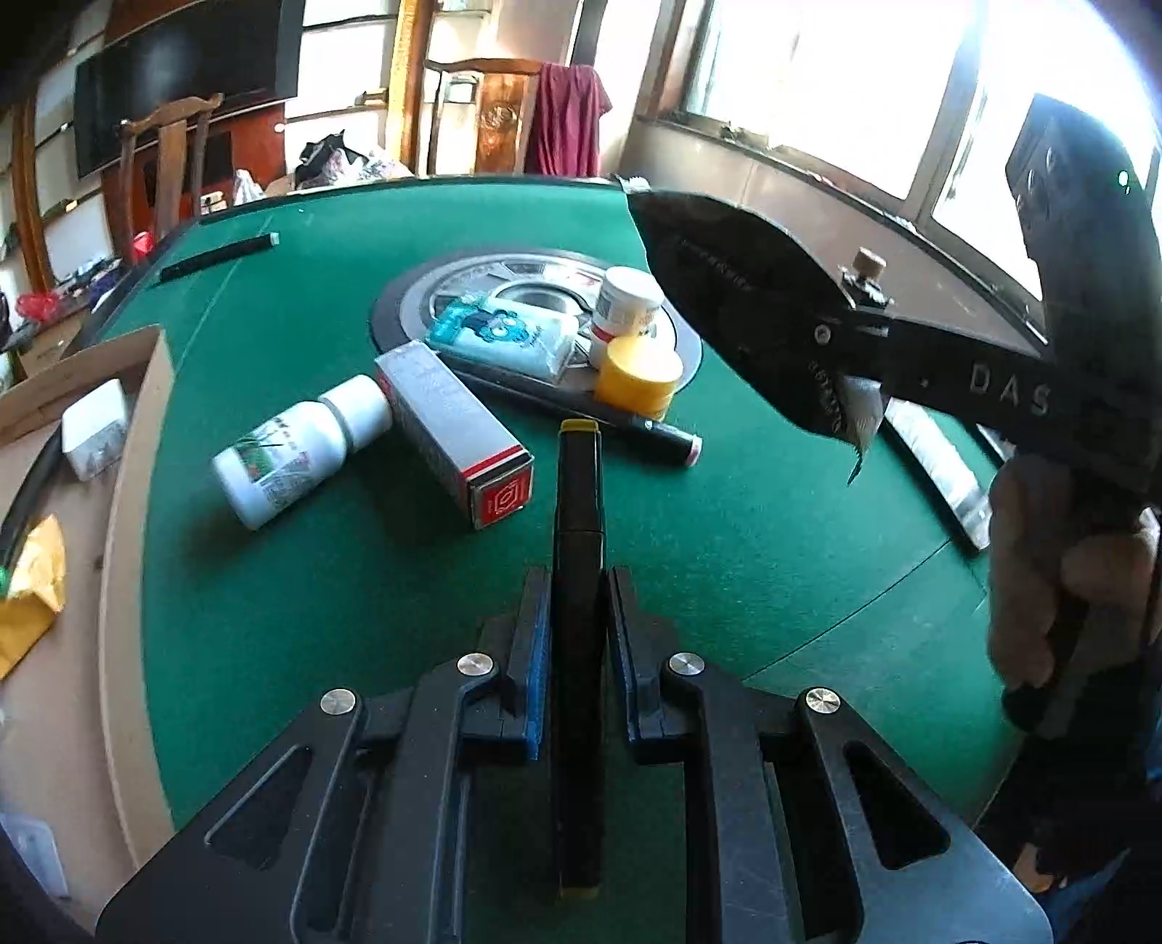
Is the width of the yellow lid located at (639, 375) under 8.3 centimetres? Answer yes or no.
yes
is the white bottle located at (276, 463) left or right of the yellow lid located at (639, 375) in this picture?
left
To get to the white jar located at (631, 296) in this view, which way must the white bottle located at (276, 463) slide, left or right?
right
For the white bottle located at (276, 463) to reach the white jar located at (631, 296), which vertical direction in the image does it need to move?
up
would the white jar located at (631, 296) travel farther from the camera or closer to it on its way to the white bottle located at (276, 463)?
closer
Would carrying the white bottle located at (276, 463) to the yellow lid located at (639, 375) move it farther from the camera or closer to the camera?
farther
